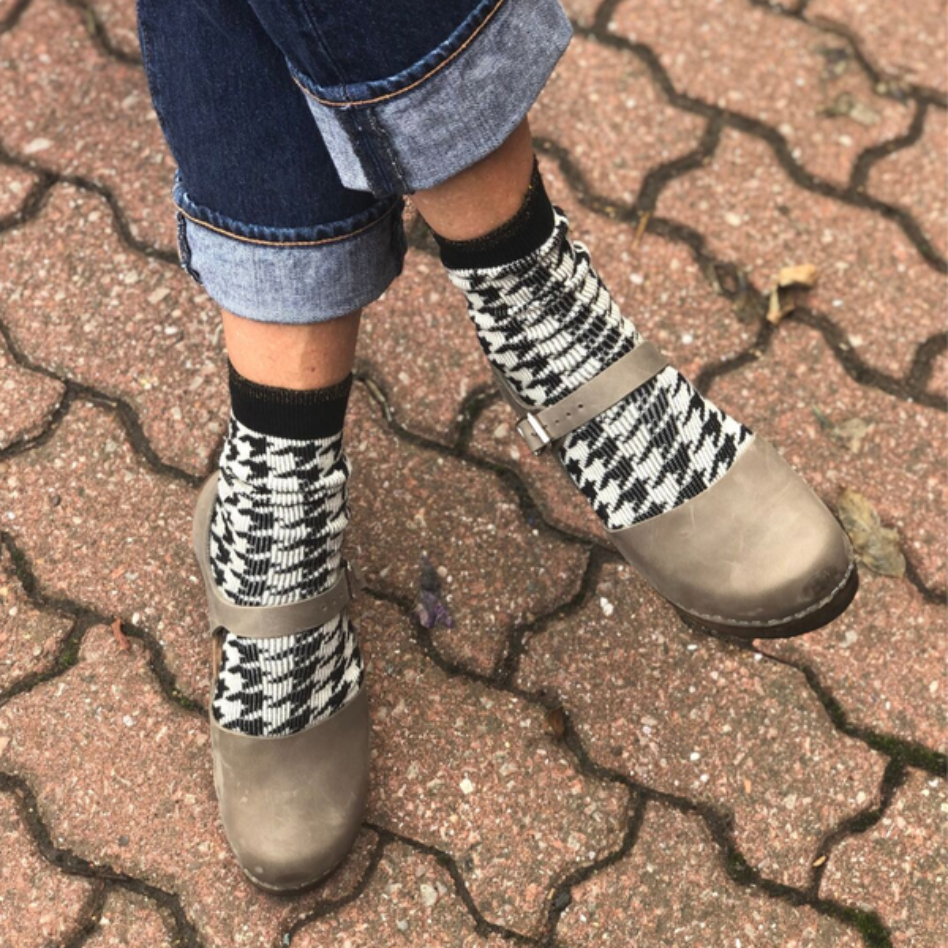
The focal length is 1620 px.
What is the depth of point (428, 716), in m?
1.106
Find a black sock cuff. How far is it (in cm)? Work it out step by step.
Location: (289, 406)
Opposite edges: (231, 400), (345, 414)
Size in the image = √((345 - 231)² + (414 - 400)²) = 115 px
Physical size ≈ 6.7 cm
Depth = focal length × physical size / size in the image = 1620 × 6.7 / 115 = 94.4 cm
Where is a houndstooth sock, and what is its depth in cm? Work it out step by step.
Location: (283, 553)
Opposite edges: (283, 389), (283, 733)
Size in the image = 733 - 389 = 344 px
Physical size ≈ 21.1 cm
Depth = focal length × physical size / size in the image = 1620 × 21.1 / 344 = 99.4 cm
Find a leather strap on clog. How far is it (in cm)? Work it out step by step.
Location: (586, 397)
Opposite edges: (520, 433), (664, 356)
Size in the image = √((664 - 520)² + (433 - 356)²) = 163 px
Physical size ≈ 9.7 cm
Depth = focal length × physical size / size in the image = 1620 × 9.7 / 163 = 96.4 cm
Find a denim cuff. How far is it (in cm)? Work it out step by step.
Location: (291, 261)
Opposite edges: (179, 256), (402, 266)
Size in the image = √((402 - 179)² + (266 - 256)²) = 223 px
Physical size ≈ 12.3 cm
Depth = focal length × physical size / size in the image = 1620 × 12.3 / 223 = 89.4 cm
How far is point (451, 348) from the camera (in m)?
1.222
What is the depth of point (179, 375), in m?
1.206
